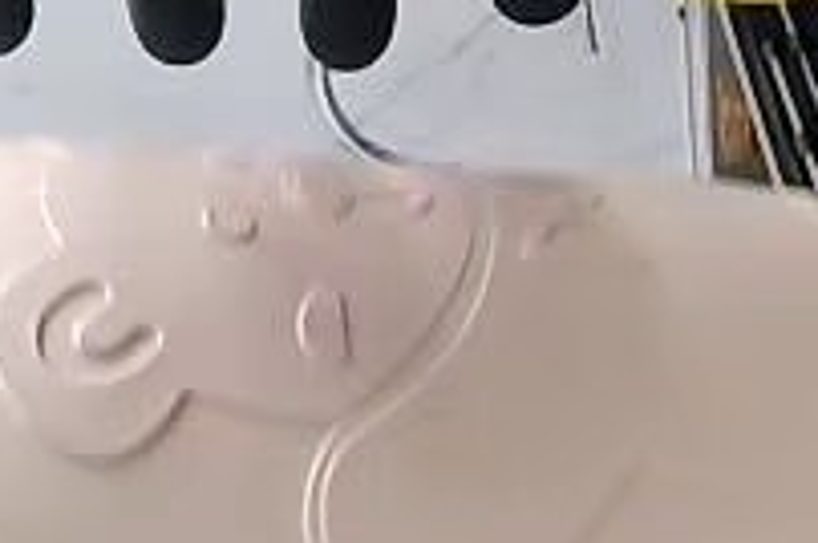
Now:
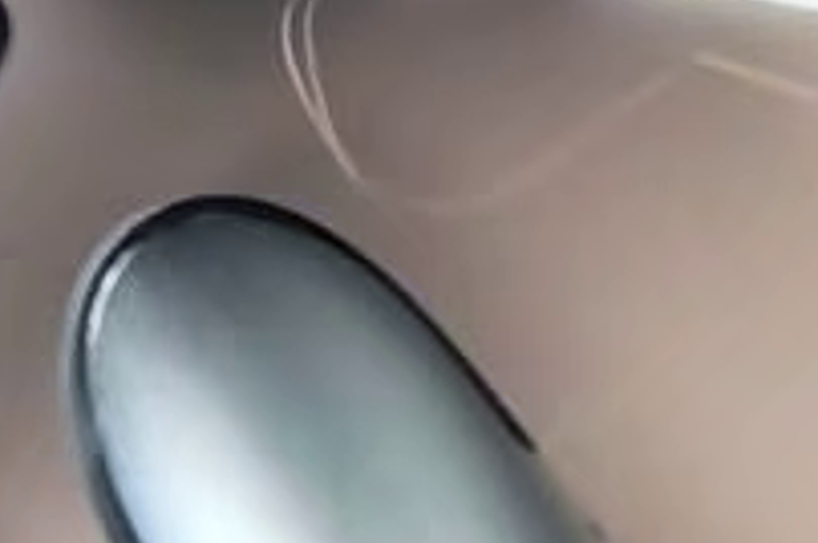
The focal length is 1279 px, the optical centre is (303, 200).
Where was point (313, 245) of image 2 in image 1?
moved
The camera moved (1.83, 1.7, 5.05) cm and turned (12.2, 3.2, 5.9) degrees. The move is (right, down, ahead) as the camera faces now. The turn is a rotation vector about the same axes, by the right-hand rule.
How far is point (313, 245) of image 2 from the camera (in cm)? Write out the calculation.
Match in image 1: it moved, so can't triangulate
Depth by eye ≈ 7.0 cm
